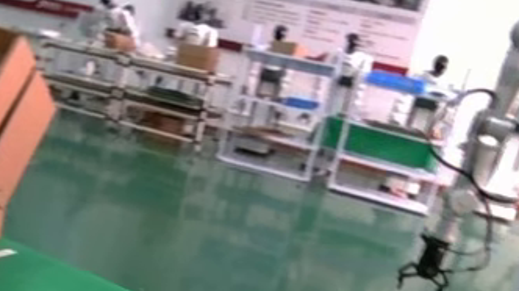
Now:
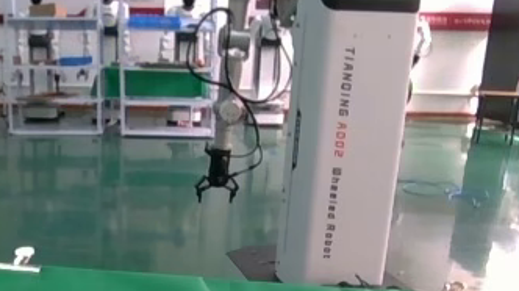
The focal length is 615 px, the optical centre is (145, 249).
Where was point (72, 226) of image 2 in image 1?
[253, 267]
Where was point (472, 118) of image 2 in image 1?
out of view
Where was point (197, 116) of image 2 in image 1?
[414, 188]
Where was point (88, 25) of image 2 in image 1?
[324, 71]
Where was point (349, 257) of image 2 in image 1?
out of view
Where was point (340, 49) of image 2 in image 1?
out of view
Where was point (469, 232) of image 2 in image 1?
out of view
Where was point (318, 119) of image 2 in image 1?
out of view
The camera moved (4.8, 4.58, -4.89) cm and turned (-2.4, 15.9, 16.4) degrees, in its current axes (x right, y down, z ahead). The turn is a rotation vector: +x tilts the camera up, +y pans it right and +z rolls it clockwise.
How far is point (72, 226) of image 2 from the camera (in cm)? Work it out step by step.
Same point in image 1: (253, 267)
Lens distortion: small
Corrected for the turn = (253, 267) rotated by (2.4, -15.9, -16.4) degrees = (80, 235)
Parallax in y = 235 - 226 = 9 px, too small to triangulate
Depth ≈ 304.9 cm
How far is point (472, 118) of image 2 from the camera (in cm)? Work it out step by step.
Same point in image 1: out of view, so can't triangulate
Depth ≈ 541.7 cm
